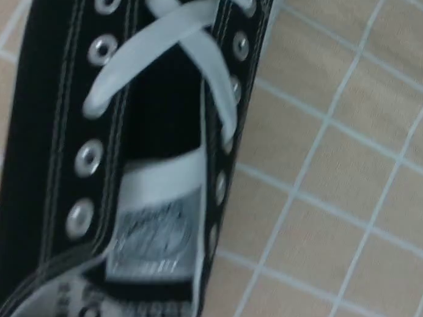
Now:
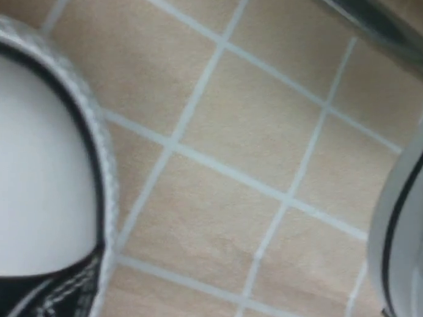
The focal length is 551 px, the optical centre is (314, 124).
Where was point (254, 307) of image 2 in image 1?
[367, 56]
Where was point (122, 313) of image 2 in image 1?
[284, 41]
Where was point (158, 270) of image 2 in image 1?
[305, 18]
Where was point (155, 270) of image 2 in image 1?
[304, 18]
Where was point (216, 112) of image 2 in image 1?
out of view
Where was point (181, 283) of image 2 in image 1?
[320, 29]
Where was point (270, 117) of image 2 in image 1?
out of view
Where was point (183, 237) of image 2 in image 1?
out of view
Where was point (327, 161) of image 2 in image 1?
out of view
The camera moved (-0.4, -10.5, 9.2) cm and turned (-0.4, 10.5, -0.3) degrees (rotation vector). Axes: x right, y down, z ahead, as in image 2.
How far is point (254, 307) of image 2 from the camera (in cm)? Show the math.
Match in image 1: (367, 56)
Lens distortion: small
Without the rotation = (367, 56) rotated by (0.4, -10.5, 0.3) degrees = (266, 52)
Disparity in y = 52 − 307 = -255 px
Pixels from centre = 52 − 124 = -72 px
Depth = (focal length × move down − pixels from centre × move ahead) / disparity = (551 × (-10.5) − (-72) × 9.2) / (-255) = (-5785.5 − (-662.4)) / (-255) = -5123.1 / (-255) = 20.1 cm
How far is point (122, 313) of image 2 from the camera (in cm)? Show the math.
Match in image 1: (284, 41)
Lens distortion: small
Without the rotation = (284, 41) rotated by (0.4, -10.5, 0.3) degrees = (181, 34)
Disparity in y = 34 − 313 = -279 px
Pixels from centre = 34 − 124 = -90 px
Depth = (focal length × move down − pixels from centre × move ahead) / disparity = (551 × (-10.5) − (-90) × 9.2) / (-279) = (-5785.5 − (-828)) / (-279) = -4957.5 / (-279) = 17.8 cm
